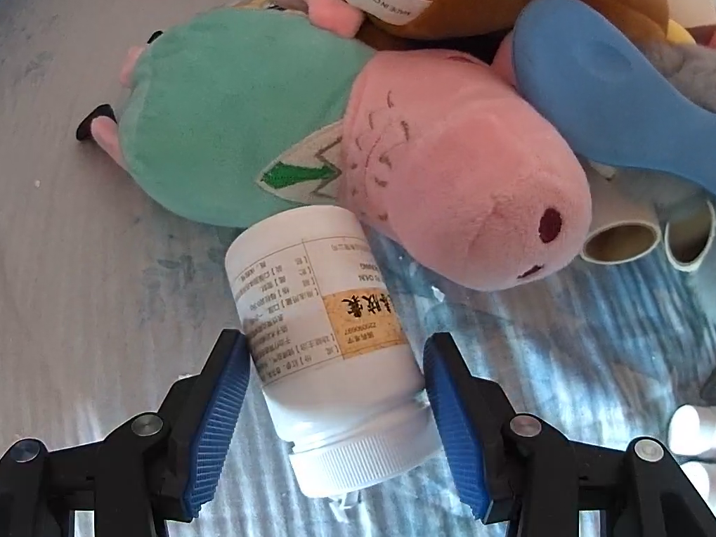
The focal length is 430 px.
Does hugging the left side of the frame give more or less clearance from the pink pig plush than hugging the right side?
Less.

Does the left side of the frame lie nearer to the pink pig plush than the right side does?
Yes.

